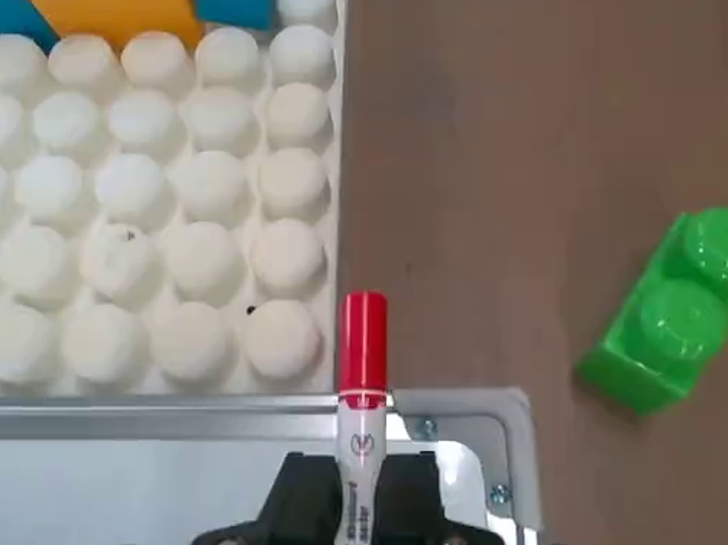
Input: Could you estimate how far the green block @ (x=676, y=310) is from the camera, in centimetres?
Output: I'd say 16.3 cm.
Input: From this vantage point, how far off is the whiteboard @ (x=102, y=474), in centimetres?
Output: Around 18.6 cm.
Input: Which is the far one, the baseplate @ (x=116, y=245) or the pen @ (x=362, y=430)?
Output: Looks like the baseplate.
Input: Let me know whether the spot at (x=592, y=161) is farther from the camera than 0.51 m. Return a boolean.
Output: False
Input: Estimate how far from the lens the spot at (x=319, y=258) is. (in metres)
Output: 0.202 m, roughly.
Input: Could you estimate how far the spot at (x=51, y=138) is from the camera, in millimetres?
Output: I'd say 232 mm.
